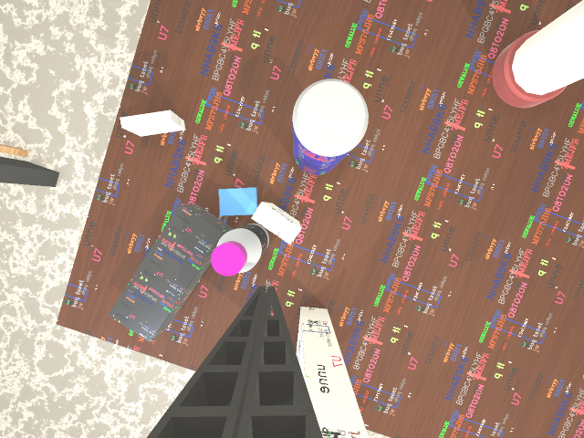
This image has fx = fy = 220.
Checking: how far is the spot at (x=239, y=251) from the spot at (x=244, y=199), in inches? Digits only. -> 5
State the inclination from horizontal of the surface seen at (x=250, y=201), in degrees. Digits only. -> 0
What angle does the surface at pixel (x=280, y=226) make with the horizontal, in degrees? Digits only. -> 0
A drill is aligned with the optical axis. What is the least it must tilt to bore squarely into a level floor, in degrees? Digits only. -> 3
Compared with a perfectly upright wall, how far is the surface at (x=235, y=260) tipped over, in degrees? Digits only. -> 90
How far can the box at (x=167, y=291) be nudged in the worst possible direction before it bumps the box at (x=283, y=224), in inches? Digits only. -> 2
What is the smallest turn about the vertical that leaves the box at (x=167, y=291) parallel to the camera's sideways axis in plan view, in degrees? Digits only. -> 56
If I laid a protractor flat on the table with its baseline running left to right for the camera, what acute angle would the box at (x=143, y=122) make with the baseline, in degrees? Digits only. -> 8
